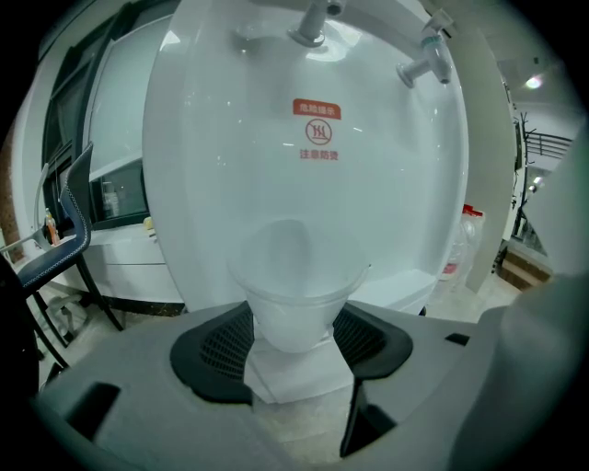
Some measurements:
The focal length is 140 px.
Q: Work out how far the ledge at <401, 292> is from the camera's viewpoint.
A: 138mm
Q: Work out how far the surface at <232, 164> is from the camera's viewpoint.
A: 78mm
Q: Work out how far the surface at <287, 169> is from the camera's viewpoint.
A: 88mm
